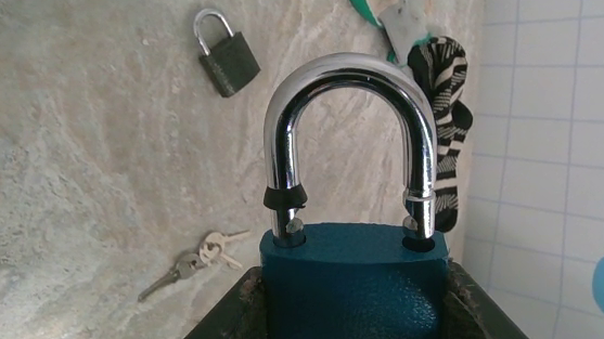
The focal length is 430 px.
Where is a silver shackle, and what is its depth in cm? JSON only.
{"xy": [341, 69], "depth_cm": 7.1}
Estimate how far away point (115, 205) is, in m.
0.22
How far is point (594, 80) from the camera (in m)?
0.59
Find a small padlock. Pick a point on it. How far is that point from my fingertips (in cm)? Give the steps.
Where the fingertips would meet: pixel (351, 288), depth ≈ 9.6 cm
Small padlock: pixel (230, 64), depth ≈ 25.5 cm
Forward = object depth - fingertip depth = 25.5 - 9.6 = 15.9 cm
Right of the fingertips ≈ -7.1 cm
Down from the fingertips ≈ -7.9 cm
Straight-line distance = sqrt(forward^2 + right^2 + down^2) = sqrt(15.9^2 + (-7.1)^2 + (-7.9)^2) = 19.1 cm
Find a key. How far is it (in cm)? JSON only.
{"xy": [189, 263], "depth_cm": 25.6}
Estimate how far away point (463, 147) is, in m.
0.58
